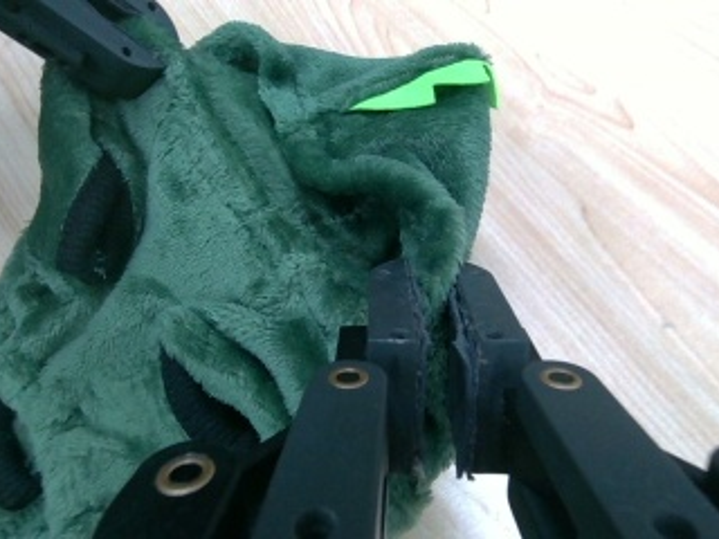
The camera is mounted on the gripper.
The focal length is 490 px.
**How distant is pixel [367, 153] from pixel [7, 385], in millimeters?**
135

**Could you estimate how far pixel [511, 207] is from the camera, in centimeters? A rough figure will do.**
21

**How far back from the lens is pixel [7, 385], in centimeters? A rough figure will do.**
16

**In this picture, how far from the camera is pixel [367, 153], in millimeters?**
122

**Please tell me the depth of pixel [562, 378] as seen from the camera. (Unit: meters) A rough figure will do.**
0.07

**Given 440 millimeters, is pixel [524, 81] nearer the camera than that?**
yes

